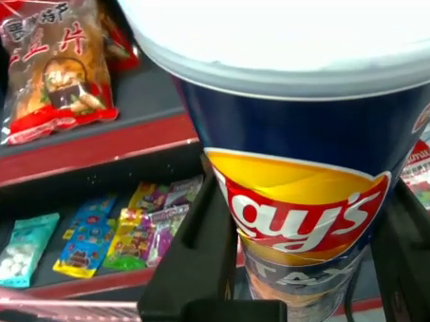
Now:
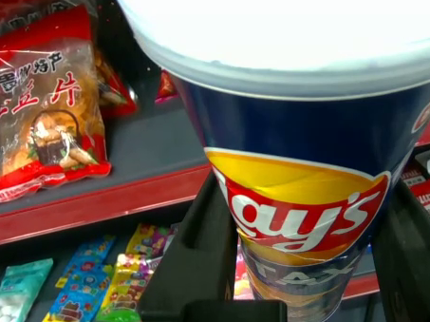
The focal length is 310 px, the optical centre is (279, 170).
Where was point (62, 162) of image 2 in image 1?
[72, 107]
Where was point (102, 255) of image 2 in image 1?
[106, 211]
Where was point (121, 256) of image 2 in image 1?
[124, 211]
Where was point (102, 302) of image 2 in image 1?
[108, 251]
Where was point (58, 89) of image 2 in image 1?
[66, 38]
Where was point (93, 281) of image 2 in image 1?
[98, 233]
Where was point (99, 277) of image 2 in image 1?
[104, 230]
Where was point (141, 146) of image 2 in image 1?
[146, 94]
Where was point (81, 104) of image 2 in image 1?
[88, 54]
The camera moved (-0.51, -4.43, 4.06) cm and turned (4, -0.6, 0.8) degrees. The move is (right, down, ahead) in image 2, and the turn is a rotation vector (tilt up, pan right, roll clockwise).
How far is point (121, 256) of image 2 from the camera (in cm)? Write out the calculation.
Same point in image 1: (124, 211)
Lens distortion: small
With the camera's turn undone = (124, 211) rotated by (-4, 0.6, -0.8) degrees = (127, 235)
Parallax in y = 235 - 256 = -21 px
Pixels from centre = 235 - 170 = 65 px
Depth = (focal length * move down - pixels from centre * move ahead) / parallax = (310 * (-4.43) - 65 * 4.06) / (-21) = (-1373.3 - 263.9) / (-21) = -1637.2 / (-21) = 78.0 cm
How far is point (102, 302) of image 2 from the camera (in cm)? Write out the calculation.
Same point in image 1: (108, 251)
Lens distortion: small
With the camera's turn undone = (108, 251) rotated by (-4, 0.6, -0.8) degrees = (110, 276)
Parallax in y = 276 - 302 = -26 px
Pixels from centre = 276 - 170 = 106 px
Depth = (focal length * move down - pixels from centre * move ahead) / parallax = (310 * (-4.43) - 106 * 4.06) / (-26) = (-1373.3 - 430.36) / (-26) = -1803.66 / (-26) = 69.4 cm
